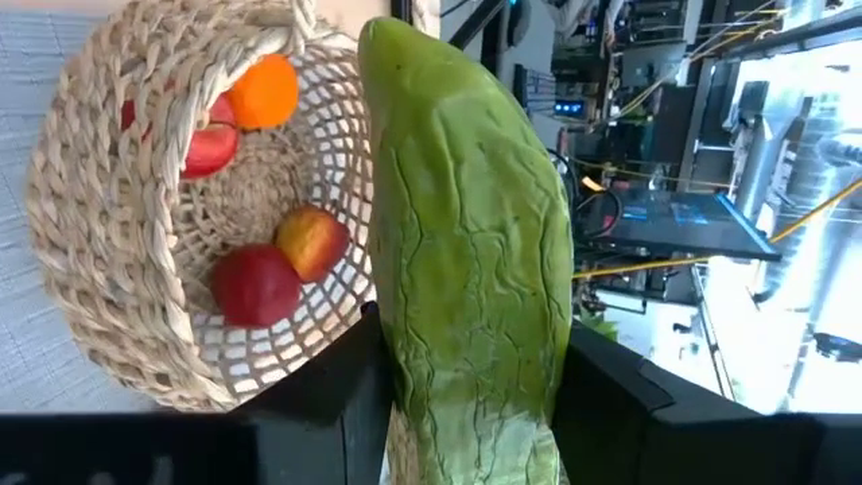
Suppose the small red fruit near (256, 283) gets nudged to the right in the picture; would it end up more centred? yes
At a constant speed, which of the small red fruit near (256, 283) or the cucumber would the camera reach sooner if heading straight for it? the cucumber
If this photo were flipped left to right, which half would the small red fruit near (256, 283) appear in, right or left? right
